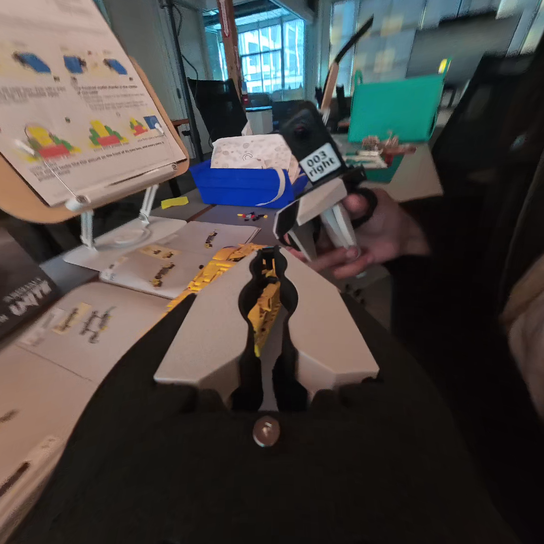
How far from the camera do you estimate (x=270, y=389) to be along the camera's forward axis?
0.232m

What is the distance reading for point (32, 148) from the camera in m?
0.316

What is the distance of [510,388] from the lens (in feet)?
0.617

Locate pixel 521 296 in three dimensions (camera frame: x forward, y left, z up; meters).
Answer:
(0.216, -0.236, -0.023)

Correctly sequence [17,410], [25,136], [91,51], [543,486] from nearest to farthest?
[543,486], [17,410], [25,136], [91,51]

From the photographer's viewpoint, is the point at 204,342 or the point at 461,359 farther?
the point at 461,359

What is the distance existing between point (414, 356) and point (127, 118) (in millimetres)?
586

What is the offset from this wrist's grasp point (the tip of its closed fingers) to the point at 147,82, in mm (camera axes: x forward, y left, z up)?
(313, 254, 372)

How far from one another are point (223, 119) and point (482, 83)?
1.269 m

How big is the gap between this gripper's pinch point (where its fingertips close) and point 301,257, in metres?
0.092

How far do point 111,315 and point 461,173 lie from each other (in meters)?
1.350

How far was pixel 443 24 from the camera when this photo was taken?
14.682 feet

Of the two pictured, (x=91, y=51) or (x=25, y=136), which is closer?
(x=25, y=136)

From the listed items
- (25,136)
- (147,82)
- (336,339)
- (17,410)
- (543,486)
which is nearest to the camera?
(336,339)

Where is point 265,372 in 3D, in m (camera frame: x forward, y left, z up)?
(0.246, 0.007, -0.108)

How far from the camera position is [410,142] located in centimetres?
117.3

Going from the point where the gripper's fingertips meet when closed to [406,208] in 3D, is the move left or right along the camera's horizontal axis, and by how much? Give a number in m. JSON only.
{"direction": "right", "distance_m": 0.161}

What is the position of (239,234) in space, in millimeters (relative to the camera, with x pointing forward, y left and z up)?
(502, 72, 82)

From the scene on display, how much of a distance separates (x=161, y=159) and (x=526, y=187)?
54.2 centimetres

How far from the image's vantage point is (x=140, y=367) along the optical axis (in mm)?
67

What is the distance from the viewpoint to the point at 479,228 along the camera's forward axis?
253mm

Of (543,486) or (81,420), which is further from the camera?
(543,486)

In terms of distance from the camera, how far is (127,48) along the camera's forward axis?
339.3 centimetres

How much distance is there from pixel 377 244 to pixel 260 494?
0.265 m

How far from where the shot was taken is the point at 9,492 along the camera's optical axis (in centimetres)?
17.9

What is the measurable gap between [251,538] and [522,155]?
11.89 inches

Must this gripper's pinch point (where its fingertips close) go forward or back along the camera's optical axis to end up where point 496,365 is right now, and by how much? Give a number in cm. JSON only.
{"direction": "forward", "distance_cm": 5.1}
